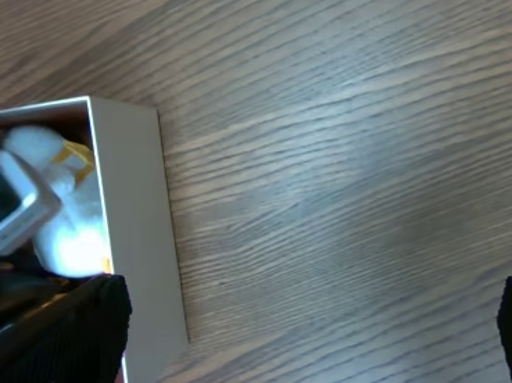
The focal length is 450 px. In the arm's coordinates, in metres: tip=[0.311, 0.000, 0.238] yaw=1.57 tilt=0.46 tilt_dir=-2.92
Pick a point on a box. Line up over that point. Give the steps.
Box: at (121, 124)
Going straight down, the gripper lands at: (344, 190)
Error right in the image ≈ -0.148 m
Error up in the image ≈ 0.047 m
Image right, in the arm's axes = (cos(yaw), sin(yaw)) = (cos(1.57), sin(1.57)) = (0.001, 1.000)
Image up, in the arm's axes = (-sin(yaw), cos(yaw)) = (-1.000, 0.001)
Move = error right × image right + error up × image up = -0.148 × (0.001, 1.000) + 0.047 × (-1.000, 0.001) = (-0.047, -0.148) m
Goal = tip + move = (0.311, 0.000) + (-0.047, -0.148) = (0.264, -0.148) m
Length of the move = √((-0.047)² + (-0.148)²) = 0.155 m
Lined up before moving (within 0.02 m)? 0.155 ≥ 0.02, so no
